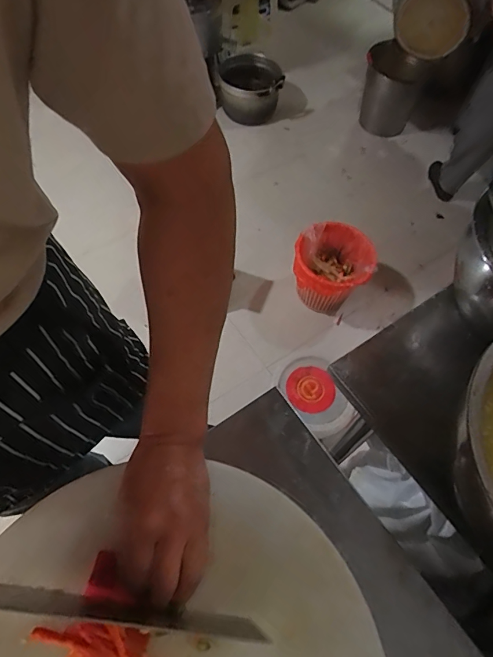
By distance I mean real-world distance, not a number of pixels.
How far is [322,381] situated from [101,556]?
83.9cm

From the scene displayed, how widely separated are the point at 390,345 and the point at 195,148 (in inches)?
16.00

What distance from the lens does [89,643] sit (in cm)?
32.6

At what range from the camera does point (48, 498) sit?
382 millimetres

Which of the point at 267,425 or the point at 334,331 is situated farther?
the point at 334,331

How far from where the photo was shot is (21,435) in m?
0.384

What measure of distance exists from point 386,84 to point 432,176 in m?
0.462

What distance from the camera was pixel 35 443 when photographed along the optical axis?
16.16 inches

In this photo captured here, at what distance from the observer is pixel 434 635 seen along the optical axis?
355 mm

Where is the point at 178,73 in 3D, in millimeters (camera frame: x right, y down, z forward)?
(-40, -150, 239)

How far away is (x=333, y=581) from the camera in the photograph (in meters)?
0.355

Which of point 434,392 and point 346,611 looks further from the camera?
point 434,392

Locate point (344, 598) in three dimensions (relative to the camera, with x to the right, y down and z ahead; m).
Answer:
(0.084, 0.231, 0.348)

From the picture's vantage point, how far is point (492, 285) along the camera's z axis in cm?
51.6

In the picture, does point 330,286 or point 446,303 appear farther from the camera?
point 330,286

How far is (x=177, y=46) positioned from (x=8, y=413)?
1.026 feet

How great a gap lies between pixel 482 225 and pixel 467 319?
15.3 cm

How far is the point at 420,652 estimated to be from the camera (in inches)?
13.79

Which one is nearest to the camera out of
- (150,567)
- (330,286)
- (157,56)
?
(157,56)

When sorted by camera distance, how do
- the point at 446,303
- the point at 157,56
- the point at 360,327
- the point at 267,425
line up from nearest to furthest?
the point at 157,56 → the point at 267,425 → the point at 446,303 → the point at 360,327

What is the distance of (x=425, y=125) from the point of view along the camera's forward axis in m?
1.980

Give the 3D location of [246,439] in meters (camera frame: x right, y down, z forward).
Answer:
(0.000, 0.119, 0.436)

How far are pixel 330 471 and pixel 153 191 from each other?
0.320 meters
